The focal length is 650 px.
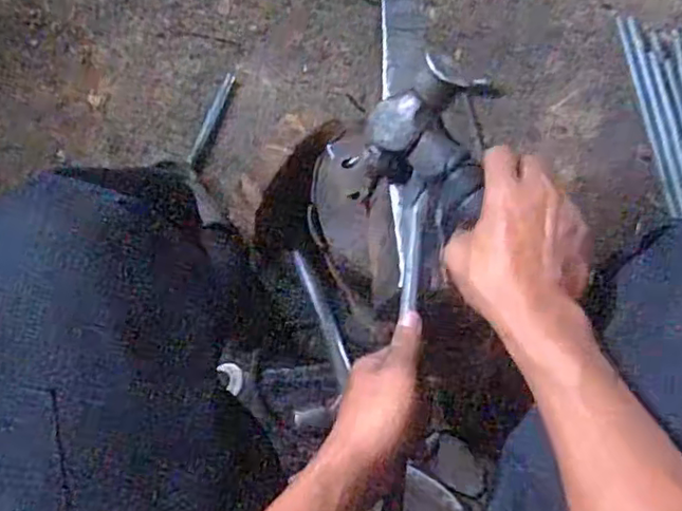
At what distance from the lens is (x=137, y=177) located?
2.817 feet

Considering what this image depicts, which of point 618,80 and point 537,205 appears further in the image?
point 618,80

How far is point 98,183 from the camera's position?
0.863 m

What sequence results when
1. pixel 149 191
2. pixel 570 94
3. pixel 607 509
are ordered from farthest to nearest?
pixel 570 94 → pixel 149 191 → pixel 607 509

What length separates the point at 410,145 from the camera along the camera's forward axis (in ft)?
1.638

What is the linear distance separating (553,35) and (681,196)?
30.0 cm

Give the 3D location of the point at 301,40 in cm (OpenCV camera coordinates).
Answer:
(-5.7, -31.5, 94.6)

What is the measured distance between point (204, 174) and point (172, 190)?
1.93 inches

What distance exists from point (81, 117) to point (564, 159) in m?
0.687

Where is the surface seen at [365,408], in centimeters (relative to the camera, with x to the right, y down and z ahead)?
(1.6, 10.1, 42.8)

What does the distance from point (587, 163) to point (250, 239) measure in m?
0.495

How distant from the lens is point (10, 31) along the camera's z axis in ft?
3.111

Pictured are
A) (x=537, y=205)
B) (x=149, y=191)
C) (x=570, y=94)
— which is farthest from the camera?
(x=570, y=94)

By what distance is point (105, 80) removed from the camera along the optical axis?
3.040ft

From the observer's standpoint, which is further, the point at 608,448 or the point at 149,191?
the point at 149,191

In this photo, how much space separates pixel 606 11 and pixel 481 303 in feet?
2.452

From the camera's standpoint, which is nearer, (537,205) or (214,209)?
(537,205)

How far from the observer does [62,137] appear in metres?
0.908

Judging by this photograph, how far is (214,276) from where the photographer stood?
85.3 cm

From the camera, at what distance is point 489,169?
44.6cm

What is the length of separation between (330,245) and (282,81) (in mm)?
325

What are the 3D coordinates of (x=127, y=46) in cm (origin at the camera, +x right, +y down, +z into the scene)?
(-31.0, -30.3, 93.8)

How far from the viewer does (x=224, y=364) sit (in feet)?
2.783
